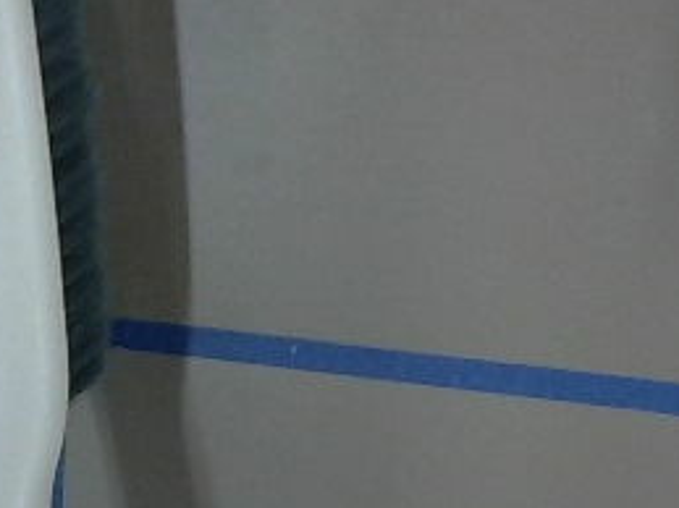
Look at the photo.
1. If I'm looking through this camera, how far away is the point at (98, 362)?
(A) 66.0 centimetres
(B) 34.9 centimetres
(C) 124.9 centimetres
(B)
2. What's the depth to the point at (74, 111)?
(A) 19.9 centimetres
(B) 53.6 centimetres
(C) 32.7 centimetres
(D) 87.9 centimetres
(C)
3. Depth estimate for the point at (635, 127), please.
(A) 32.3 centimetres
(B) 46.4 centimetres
(A)
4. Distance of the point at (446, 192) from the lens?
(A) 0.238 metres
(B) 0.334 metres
(B)
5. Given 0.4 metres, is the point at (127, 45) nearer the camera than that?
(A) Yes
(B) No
(A)
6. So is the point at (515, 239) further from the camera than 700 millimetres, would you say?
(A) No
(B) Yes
(A)
